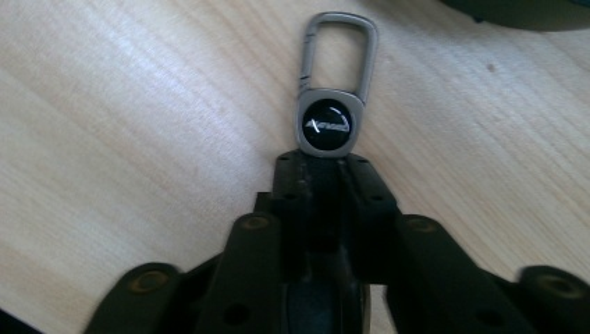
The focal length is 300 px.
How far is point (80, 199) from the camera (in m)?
0.11
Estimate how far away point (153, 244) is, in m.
0.12
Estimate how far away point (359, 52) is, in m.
0.09
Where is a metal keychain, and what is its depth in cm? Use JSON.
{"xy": [329, 116], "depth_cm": 8.1}
